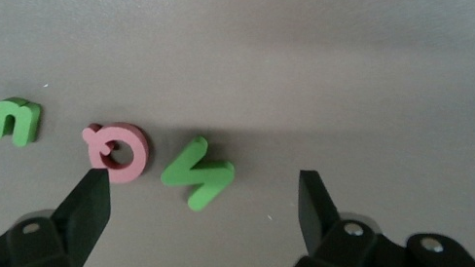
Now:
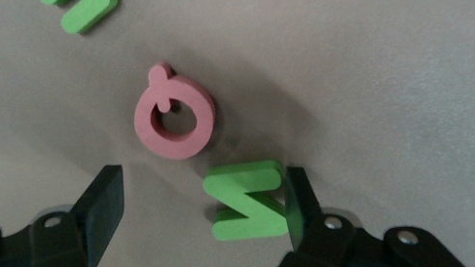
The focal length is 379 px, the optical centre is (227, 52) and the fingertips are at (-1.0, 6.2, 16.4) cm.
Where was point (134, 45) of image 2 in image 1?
[68, 125]
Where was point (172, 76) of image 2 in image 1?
[99, 128]
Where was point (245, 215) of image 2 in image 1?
[201, 183]
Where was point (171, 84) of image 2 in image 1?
[100, 133]
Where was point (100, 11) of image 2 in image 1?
[30, 121]
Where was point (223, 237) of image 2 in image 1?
[199, 207]
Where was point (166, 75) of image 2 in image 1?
[93, 130]
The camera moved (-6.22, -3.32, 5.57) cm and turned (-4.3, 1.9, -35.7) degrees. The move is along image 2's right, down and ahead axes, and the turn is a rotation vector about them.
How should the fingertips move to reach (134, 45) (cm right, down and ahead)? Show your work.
In image 1: (68, 125)
Lens distortion: small
With the camera's turn undone = (68, 125) rotated by (4.3, -1.9, 35.7) degrees = (50, -13)
Parallax in x = 50 - 134 = -84 px
Pixels from centre = 50 - 227 = -177 px
Depth = (focal length × move right - pixels from centre × move ahead) / parallax = (379 × (-6.22) - (-177) × 5.57) / (-84) = (-2357.38 - (-985.89)) / (-84) = -1371.49 / (-84) = 16.3 cm
Right of the camera = (x - centre x) × depth / focal length = (134 - 227) × 16.3 / 379 = -4.0 cm
Down from the camera = (y - centre y) × depth / focal length = (45 - 52) × 16.3 / 379 = -0.3 cm
Offset = (right, down, depth) - fingertips = (-4.0, -0.3, 16.3) - (-1.0, 6.2, 16.4) = (-3.0, -6.5, -0.1) cm
Between the fingers? no
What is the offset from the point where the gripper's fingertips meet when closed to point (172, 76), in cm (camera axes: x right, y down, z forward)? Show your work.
In image 1: (99, 128)
Lens distortion: small
With the camera's turn undone = (99, 128) rotated by (4.3, -1.9, 35.7) degrees = (74, 8)
Parallax in x = 74 - 172 = -98 px
Pixels from centre = 74 - 227 = -153 px
Depth = (focal length × move right - pixels from centre × move ahead) / parallax = (379 × (-6.22) - (-153) × 5.57) / (-98) = (-2357.38 - (-852.21)) / (-98) = -1505.17 / (-98) = 15.4 cm
Right of the camera = (x - centre x) × depth / focal length = (172 - 227) × 15.4 / 379 = -2.2 cm
Down from the camera = (y - centre y) × depth / focal length = (76 - 52) × 15.4 / 379 = 1.0 cm
Offset = (right, down, depth) - fingertips = (-2.2, 1.0, 15.4) - (-1.0, 6.2, 16.4) = (-1.2, -5.2, -1.0) cm
Between the fingers? no
